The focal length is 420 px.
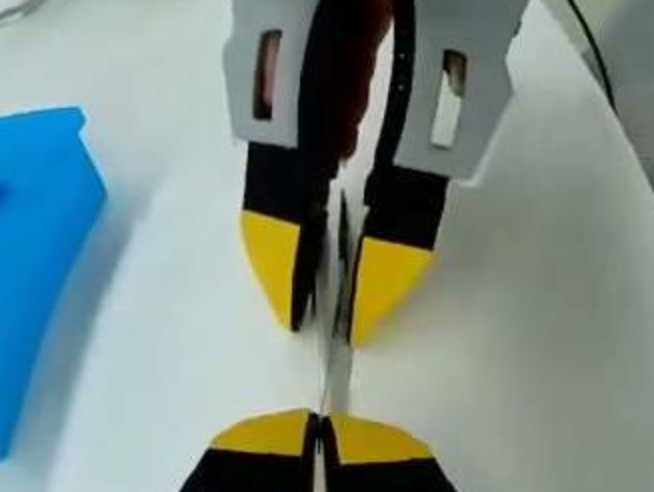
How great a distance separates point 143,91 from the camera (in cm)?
27.7

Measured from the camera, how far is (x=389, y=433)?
0.097m

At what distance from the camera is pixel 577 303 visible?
0.516 ft

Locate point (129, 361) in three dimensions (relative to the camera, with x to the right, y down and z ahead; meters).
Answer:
(-0.081, 0.049, 0.157)

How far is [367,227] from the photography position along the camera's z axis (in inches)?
4.72

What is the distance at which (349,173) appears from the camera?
208 mm

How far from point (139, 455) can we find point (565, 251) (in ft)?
0.649

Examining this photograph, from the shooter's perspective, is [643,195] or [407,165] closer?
[407,165]

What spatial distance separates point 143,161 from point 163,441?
0.160m

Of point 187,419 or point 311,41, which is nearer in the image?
point 311,41

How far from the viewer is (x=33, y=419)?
0.139 m

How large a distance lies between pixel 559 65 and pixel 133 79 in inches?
13.22

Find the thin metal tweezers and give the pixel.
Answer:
(341, 335)

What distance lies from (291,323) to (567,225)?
13.7cm

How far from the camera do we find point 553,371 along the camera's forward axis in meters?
0.142

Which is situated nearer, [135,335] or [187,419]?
[187,419]

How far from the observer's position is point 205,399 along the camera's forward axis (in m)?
0.147

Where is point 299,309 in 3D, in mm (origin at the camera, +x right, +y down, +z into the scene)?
(-10, 23, 151)
